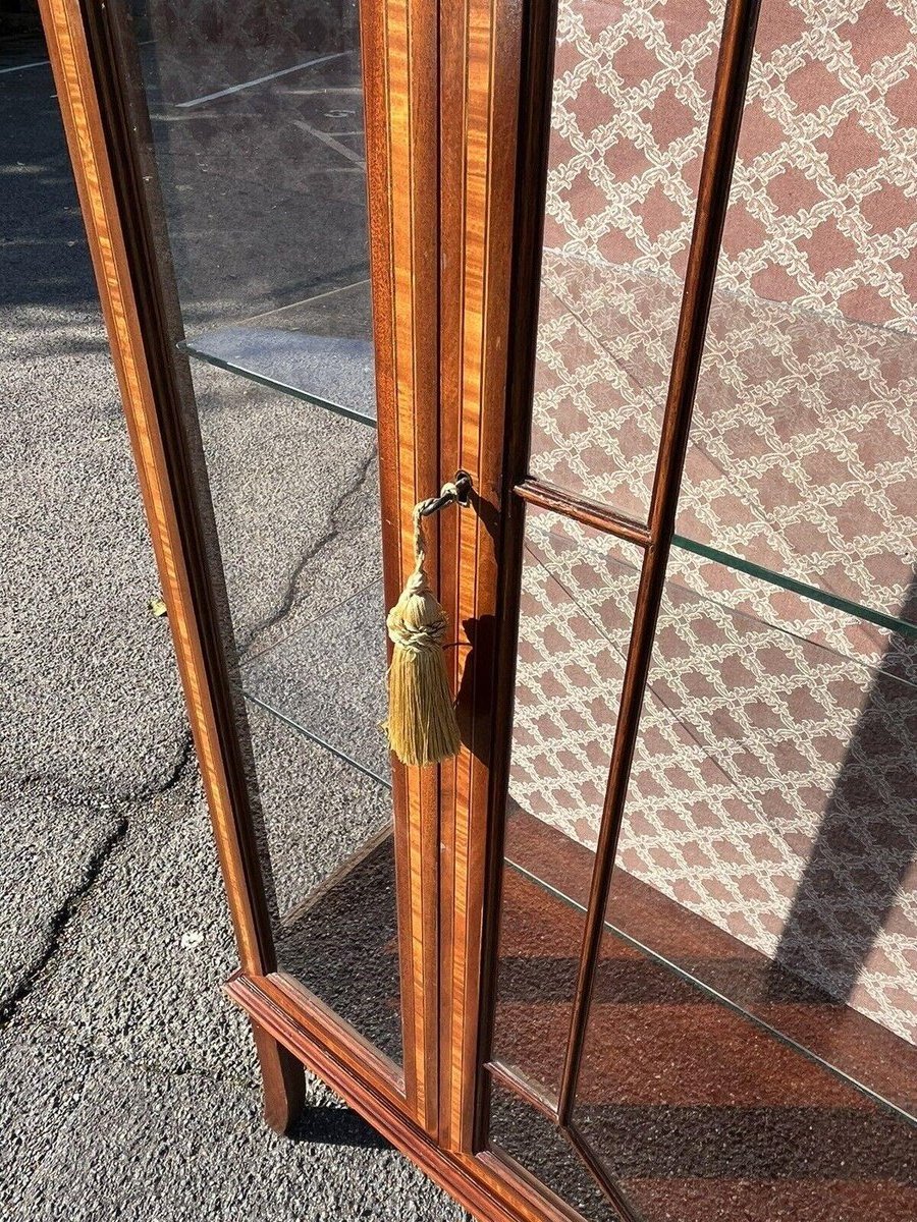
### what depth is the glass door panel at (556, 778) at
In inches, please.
The camera is 38.4 in from the glass door panel at (556, 778).

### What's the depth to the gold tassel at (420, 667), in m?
I'd estimate 0.778 m.

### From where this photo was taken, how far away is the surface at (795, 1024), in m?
Roughly 1.022 m.

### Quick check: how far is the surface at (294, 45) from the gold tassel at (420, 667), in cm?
Approximately 32.7 cm.

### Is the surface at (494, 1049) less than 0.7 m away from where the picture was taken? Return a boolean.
false

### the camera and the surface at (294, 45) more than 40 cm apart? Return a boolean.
true

